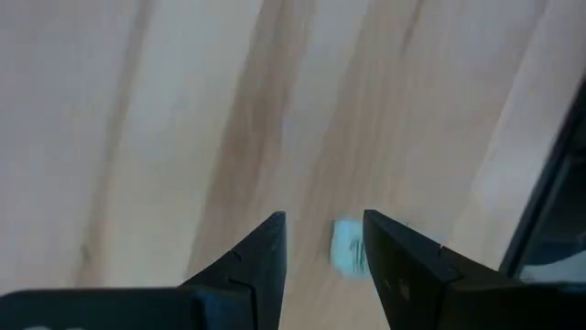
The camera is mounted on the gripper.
How far back from the lens is the spot at (91, 247)? Roughly is fine.
Roughly 13 cm from the viewpoint.
How far back from the lens is the loose packet at pixel (347, 247)? Roughly is fine.
Roughly 16 cm from the viewpoint.
How far back from the lens is the spot at (410, 270)? Roughly is fine.
Roughly 7 cm from the viewpoint.
How far back from the lens is the spot at (292, 165)? Roughly is fine.
Roughly 15 cm from the viewpoint.
How far back from the lens is the spot at (61, 268)? Roughly is fine.
Roughly 13 cm from the viewpoint.
